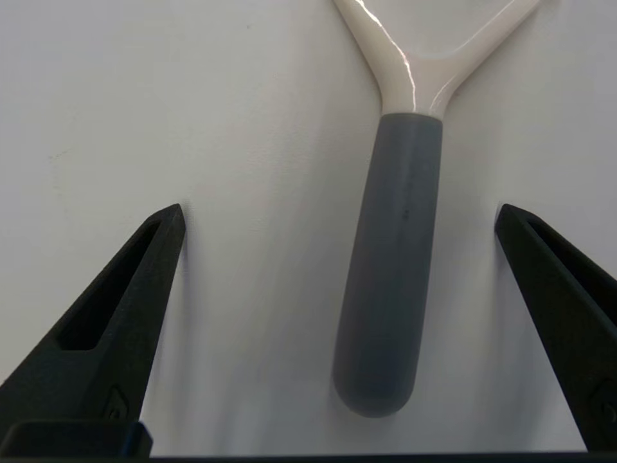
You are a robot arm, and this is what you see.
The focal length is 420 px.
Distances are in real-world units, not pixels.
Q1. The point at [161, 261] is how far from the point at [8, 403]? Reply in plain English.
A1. Straight line: 4.3 centimeters.

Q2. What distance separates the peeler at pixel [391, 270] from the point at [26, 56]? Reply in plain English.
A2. It's about 12.5 centimeters.

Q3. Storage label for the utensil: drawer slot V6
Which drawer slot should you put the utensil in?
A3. Slot V6

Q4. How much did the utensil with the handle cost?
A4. I can't tell its price from a photo.

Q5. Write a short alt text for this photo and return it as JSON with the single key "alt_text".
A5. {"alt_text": "A Y-shaped utensil with a grey handle lying on a white surface between two black gripper fingers"}

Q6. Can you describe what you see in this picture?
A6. A utensil with a grey handle and a glossy, pale forked top lies on a white surface, with the black fingers of a gripper on either side.

